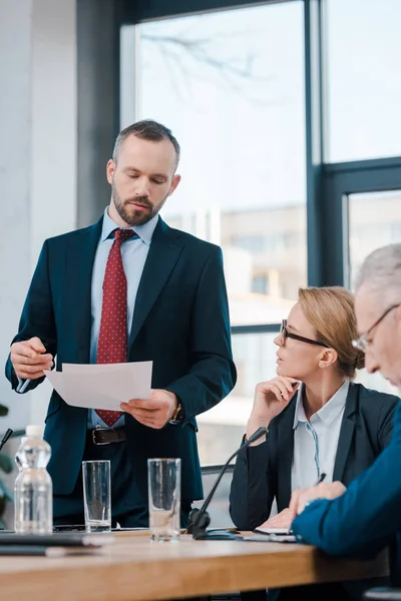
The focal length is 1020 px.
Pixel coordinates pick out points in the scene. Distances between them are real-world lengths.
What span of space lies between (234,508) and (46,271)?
823mm

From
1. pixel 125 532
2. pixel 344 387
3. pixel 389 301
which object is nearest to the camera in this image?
pixel 389 301

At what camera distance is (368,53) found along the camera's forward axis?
4.35m

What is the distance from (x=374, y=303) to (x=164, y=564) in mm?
622

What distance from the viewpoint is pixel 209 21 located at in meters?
4.71

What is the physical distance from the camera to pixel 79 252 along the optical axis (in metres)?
2.79

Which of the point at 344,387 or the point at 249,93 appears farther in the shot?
the point at 249,93

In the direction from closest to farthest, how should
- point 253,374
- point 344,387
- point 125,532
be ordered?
point 125,532, point 344,387, point 253,374

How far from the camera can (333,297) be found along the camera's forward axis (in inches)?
106

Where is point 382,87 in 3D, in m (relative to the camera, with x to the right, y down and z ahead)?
(0.77, -0.90, 4.32)

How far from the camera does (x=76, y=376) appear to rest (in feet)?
7.51

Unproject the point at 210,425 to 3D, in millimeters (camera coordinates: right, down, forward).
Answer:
(41, 533, 4367)

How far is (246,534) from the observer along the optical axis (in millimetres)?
2166

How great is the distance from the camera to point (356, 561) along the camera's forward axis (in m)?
1.82

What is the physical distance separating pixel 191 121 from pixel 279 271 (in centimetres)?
82

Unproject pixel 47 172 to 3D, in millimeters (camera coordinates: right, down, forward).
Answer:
(-648, -542, 4336)

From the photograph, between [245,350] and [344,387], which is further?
[245,350]

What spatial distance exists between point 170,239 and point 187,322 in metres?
0.24

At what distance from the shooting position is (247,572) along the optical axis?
1636 mm

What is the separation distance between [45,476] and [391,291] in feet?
2.54

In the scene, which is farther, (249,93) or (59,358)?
(249,93)

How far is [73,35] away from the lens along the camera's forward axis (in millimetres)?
4520

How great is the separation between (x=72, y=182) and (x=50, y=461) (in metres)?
2.07
